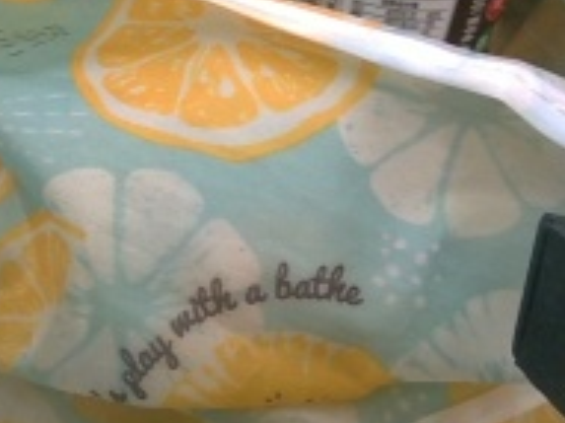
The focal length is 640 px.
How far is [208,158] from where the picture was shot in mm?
101

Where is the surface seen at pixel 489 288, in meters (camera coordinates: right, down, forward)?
(0.031, 0.012, 0.102)

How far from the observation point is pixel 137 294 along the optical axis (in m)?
0.097

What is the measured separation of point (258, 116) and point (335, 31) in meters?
0.017

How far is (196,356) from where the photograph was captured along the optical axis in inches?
3.85

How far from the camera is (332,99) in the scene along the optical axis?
0.343ft

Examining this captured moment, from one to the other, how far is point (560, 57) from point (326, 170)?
10.9cm

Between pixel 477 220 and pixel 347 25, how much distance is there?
0.116 feet

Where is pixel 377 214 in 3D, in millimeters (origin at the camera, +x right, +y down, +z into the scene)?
(14, 1, 100)

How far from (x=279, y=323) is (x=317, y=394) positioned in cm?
1.3

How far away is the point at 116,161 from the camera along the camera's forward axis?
101 millimetres

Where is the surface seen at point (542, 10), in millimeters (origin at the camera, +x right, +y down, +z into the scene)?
(72, -56, 194)

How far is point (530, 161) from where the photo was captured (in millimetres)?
100

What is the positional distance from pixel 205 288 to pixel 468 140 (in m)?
0.046

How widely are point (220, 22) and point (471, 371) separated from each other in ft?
0.228

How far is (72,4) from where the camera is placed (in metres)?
0.112

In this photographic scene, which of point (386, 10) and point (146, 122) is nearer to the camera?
point (146, 122)

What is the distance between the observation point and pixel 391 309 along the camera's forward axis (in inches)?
3.95

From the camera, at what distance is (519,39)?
0.653ft

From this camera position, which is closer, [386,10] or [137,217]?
[137,217]

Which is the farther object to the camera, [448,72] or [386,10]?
[386,10]
